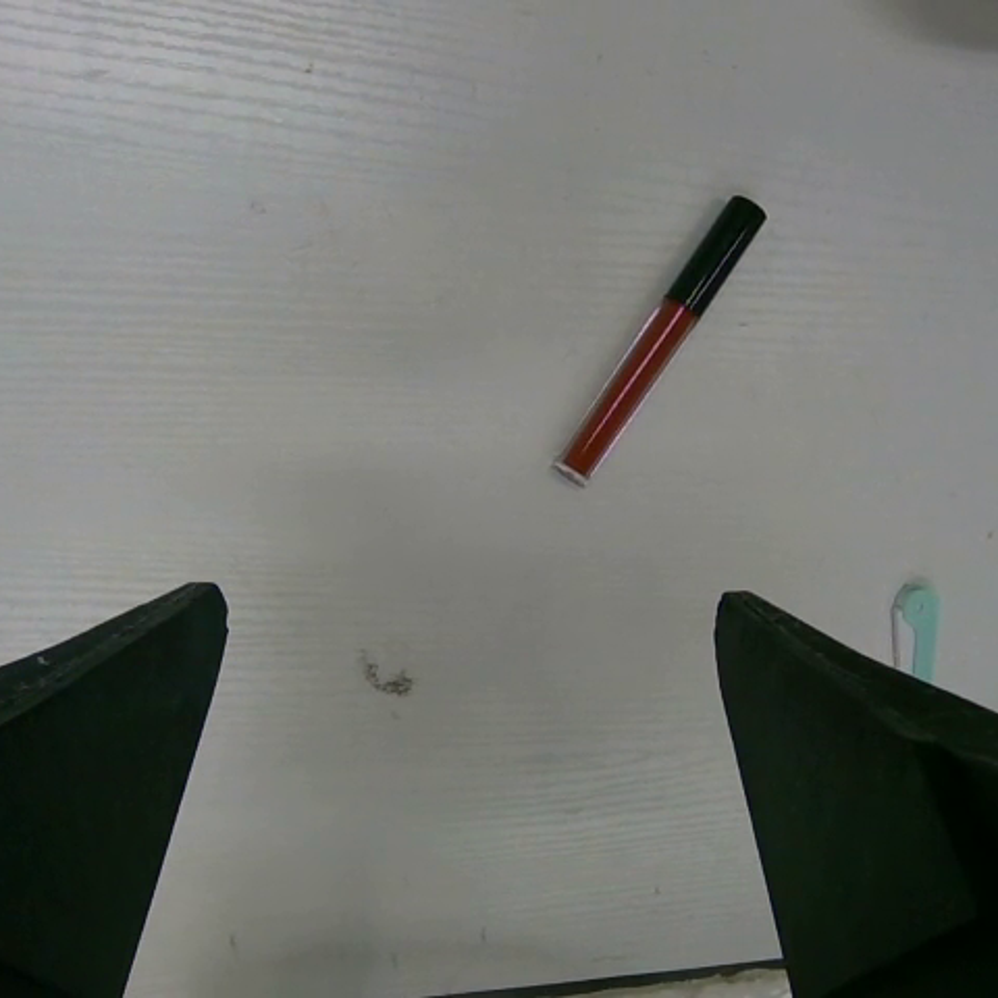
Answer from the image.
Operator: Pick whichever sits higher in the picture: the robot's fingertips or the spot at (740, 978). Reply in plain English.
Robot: In the picture, the robot's fingertips appear higher than the spot at (740, 978).
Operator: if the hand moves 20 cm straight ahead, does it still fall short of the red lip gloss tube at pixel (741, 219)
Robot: No
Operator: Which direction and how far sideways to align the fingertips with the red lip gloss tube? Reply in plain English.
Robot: Approximately 8.1 cm right.
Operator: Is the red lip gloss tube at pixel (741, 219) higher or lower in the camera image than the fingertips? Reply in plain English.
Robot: The red lip gloss tube at pixel (741, 219) is higher in the camera image.
